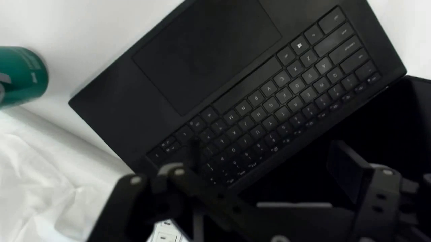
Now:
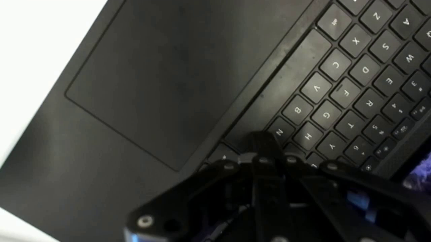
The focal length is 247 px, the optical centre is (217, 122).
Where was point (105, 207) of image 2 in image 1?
[135, 126]
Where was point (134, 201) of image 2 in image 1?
[152, 127]
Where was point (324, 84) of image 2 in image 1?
[273, 87]
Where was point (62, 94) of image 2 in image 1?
[130, 57]
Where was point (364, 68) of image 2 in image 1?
[296, 84]
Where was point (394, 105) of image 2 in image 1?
[309, 109]
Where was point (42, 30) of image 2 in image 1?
[129, 19]
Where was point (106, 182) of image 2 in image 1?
[139, 112]
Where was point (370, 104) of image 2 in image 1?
[296, 105]
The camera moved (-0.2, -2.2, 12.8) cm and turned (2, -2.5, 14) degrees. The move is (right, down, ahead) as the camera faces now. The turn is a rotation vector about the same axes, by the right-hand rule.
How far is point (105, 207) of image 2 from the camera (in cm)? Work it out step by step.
In image 1: (135, 126)
Lens distortion: small
Corrected for the turn = (135, 126) rotated by (-2, 2.5, -14) degrees = (151, 153)
Parallax in y = 153 - 207 = -54 px
Pixels from centre = 153 - 122 = 31 px
Depth = (focal length * move down - pixels from centre * move ahead) / parallax = (247 * (-2.2) - 31 * 12.8) / (-54) = (-543.4 - 396.8) / (-54) = -940.2 / (-54) = 17.4 cm
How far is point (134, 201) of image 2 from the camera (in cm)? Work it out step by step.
In image 1: (152, 127)
Lens distortion: small
Corrected for the turn = (152, 127) rotated by (-2, 2.5, -14) degrees = (167, 150)
Parallax in y = 150 - 201 = -51 px
Pixels from centre = 150 - 122 = 28 px
Depth = (focal length * move down - pixels from centre * move ahead) / parallax = (247 * (-2.2) - 28 * 12.8) / (-51) = (-543.4 - 358.4) / (-51) = -901.8 / (-51) = 17.7 cm
